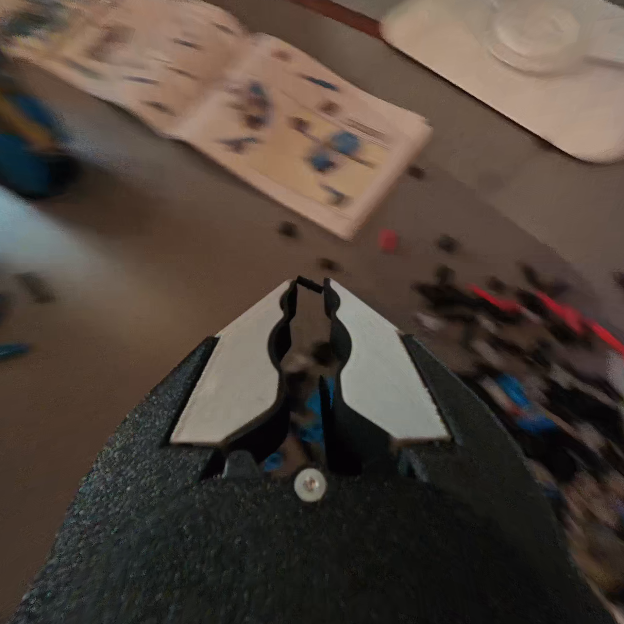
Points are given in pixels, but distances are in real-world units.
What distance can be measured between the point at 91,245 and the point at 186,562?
0.248 metres

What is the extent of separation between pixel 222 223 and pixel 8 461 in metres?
0.206

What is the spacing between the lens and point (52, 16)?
0.966 feet

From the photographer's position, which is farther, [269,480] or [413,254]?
[413,254]

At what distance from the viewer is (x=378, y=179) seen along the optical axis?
8.35 inches

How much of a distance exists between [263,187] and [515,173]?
7.69 inches

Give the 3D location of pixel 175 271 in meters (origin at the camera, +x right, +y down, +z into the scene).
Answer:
(-0.101, -0.031, 0.204)

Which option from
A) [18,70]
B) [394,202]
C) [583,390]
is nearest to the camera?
[583,390]

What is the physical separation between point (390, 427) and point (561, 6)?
40.7 centimetres

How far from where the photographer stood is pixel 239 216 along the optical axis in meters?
0.214

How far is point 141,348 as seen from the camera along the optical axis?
0.623ft

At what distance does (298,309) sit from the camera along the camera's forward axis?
0.625 ft

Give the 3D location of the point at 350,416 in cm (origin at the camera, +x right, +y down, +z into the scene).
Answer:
(1.0, 2.6, 7.0)

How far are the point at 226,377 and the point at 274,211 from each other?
0.545 feet

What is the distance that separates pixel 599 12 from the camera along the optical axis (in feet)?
0.782

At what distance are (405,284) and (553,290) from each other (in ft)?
0.313

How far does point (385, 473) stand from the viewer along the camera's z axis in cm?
5.7

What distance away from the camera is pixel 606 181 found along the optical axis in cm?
20.1

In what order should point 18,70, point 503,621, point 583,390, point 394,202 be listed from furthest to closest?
point 18,70 > point 394,202 > point 583,390 > point 503,621

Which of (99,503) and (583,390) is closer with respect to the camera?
(99,503)

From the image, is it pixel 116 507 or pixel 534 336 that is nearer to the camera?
pixel 116 507

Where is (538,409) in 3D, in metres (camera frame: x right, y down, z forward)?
(0.128, 0.054, 0.155)

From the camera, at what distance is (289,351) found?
18.3cm
